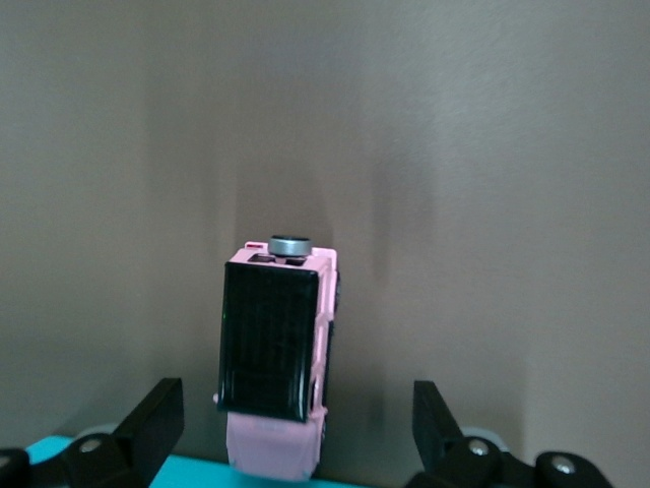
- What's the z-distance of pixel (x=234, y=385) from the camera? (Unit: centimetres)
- 16.6 cm.
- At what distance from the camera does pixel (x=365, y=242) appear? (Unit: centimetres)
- 21.8 cm.
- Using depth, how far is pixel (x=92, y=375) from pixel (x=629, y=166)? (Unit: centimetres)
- 32.7 cm.
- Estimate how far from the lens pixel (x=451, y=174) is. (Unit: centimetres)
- 21.0 cm.
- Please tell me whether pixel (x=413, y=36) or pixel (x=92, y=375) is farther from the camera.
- Pixel (x=92, y=375).
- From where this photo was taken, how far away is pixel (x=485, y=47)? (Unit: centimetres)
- 20.3 cm.
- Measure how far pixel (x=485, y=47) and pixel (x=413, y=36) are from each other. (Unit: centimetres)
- 3.8 cm.
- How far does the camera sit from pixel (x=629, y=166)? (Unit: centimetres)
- 20.0 cm.
